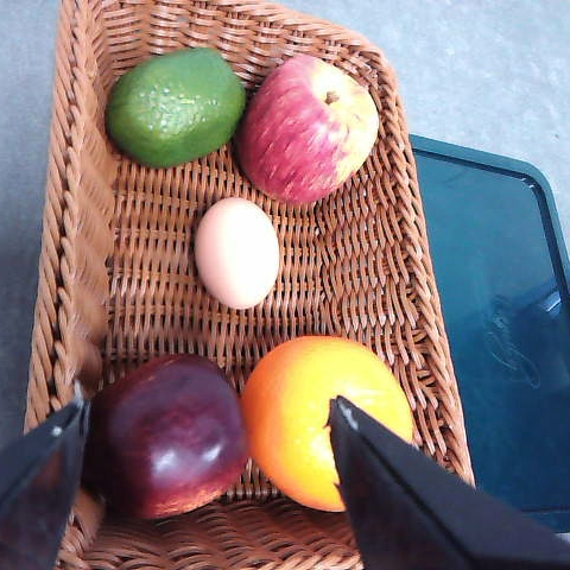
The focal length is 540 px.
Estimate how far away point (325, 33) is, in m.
0.32
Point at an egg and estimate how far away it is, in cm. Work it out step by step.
Location: (236, 238)
Endpoints: (237, 197), (237, 308)
Span in the image = 308 − 197 = 111 px
Actual span ≈ 5.9 cm
Distance from the camera = focal length × actual span / span in the image = 540 × 5.9 / 111 = 28.7 cm
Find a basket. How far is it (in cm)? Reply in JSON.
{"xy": [122, 302], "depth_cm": 27.5}
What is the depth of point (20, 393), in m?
0.25
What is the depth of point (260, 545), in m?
0.22
